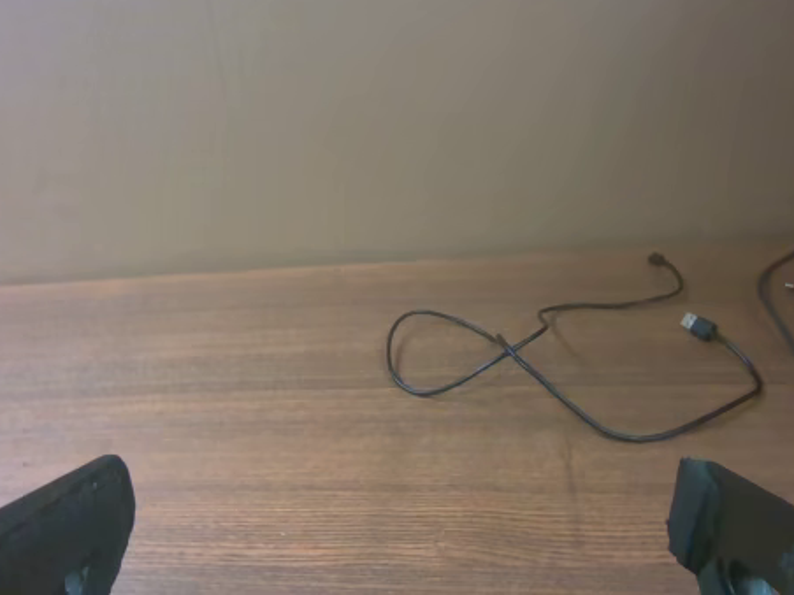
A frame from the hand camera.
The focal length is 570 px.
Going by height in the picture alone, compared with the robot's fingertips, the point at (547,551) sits lower.
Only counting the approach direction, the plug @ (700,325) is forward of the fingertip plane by 32.2 cm.
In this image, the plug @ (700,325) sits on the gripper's right.
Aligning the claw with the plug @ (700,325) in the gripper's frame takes 22.6 cm to the right and 14.9 cm down.
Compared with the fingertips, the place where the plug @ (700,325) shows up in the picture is higher.
